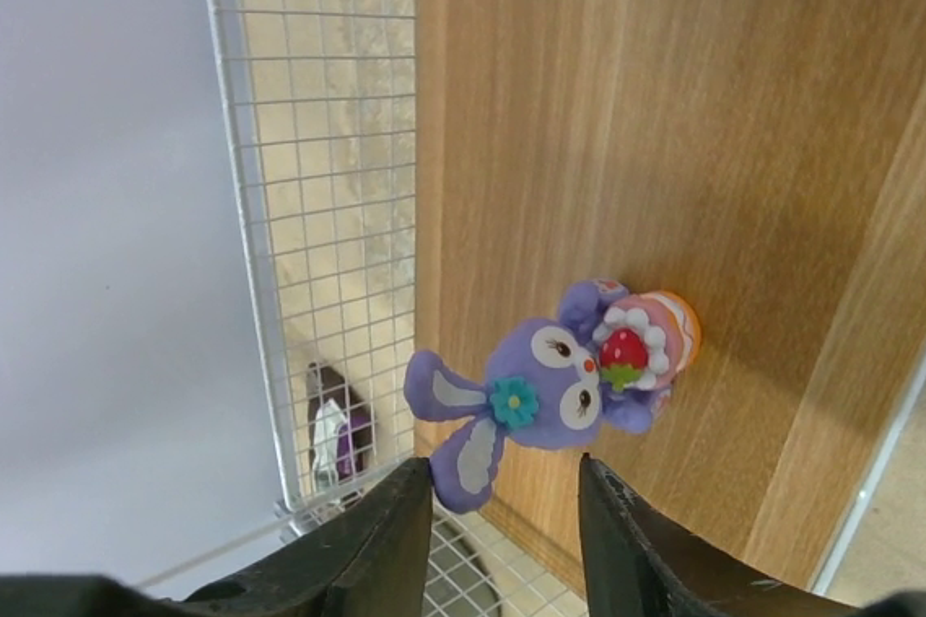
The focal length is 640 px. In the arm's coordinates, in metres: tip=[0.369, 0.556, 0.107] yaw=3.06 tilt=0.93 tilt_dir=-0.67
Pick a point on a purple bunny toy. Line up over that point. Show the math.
Purple bunny toy: at (547, 394)
Spot straight below the gripper: (501, 464)
Gap right in the picture ≈ -0.004 m
Gap up in the picture ≈ 0.011 m
Picture right, in the arm's axes = (cos(yaw), sin(yaw)) = (cos(3.06), sin(3.06)) = (-0.997, 0.082)
Picture up, in the arm's axes = (-sin(yaw), cos(yaw)) = (-0.082, -0.997)
Move = gap right × picture right + gap up × picture up = -0.004 × (-0.997, 0.082) + 0.011 × (-0.082, -0.997) = (0.003, -0.011) m
Goal = tip + move = (0.369, 0.556) + (0.003, -0.011) = (0.372, 0.545) m
Length of the move = √(0.003² + (-0.011)²) = 0.011 m
Lined up before the move (within 0.02 m)? 0.011 < 0.02, so yes
